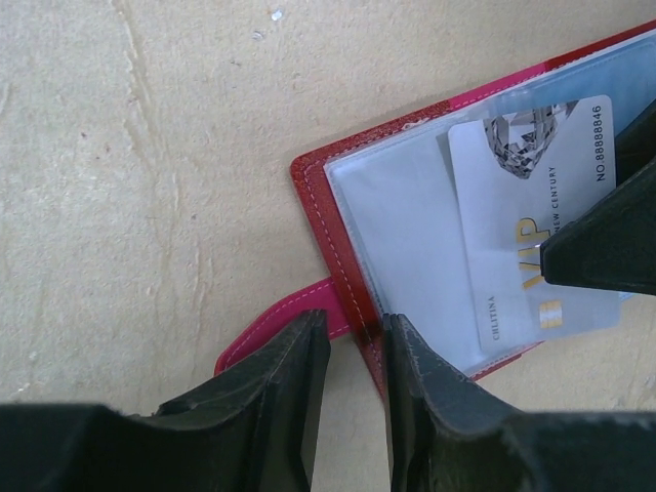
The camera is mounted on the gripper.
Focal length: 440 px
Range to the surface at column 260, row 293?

15 cm

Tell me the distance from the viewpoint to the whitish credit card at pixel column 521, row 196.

14 cm

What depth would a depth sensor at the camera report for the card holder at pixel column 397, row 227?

15 cm

